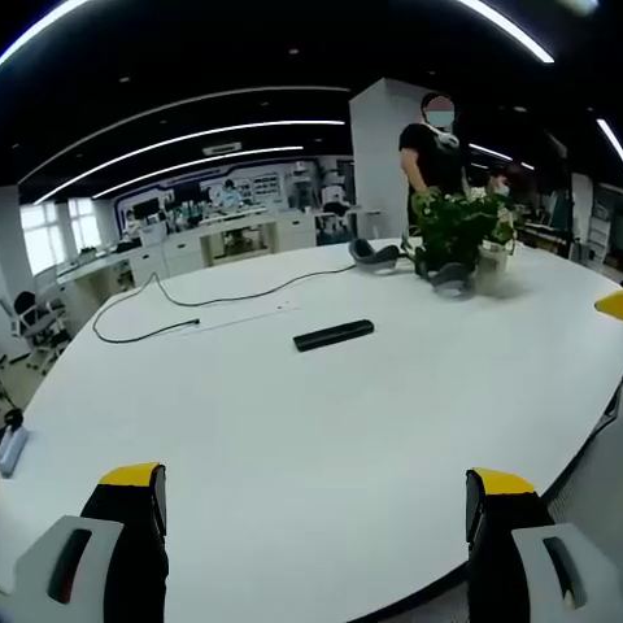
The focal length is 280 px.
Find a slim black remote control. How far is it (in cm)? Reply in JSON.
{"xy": [334, 336], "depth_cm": 49.1}
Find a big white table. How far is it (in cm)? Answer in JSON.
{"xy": [279, 441], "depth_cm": 30.3}
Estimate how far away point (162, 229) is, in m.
2.386
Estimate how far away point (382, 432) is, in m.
0.303
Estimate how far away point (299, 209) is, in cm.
291.4
